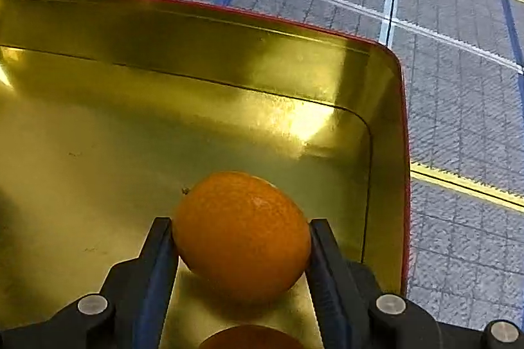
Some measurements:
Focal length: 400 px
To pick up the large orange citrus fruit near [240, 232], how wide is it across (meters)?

0.039 m

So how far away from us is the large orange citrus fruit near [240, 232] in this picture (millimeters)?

101 mm

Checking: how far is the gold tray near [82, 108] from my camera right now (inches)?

7.4 in

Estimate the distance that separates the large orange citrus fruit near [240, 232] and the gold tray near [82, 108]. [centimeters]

12.4 cm

